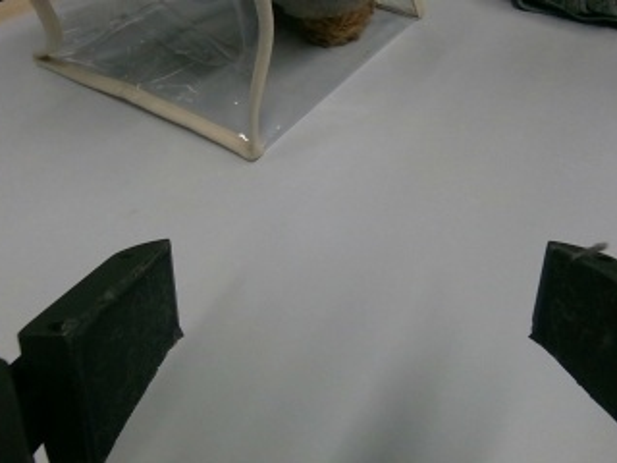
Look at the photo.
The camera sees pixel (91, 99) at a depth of 28.9 centimeters.
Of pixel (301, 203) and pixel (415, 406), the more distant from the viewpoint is pixel (301, 203).
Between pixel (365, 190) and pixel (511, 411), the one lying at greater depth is pixel (365, 190).
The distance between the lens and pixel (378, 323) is 18.9 centimeters.
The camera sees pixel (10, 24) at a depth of 35.5 centimeters.
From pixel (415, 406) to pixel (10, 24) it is 42.5 centimeters.
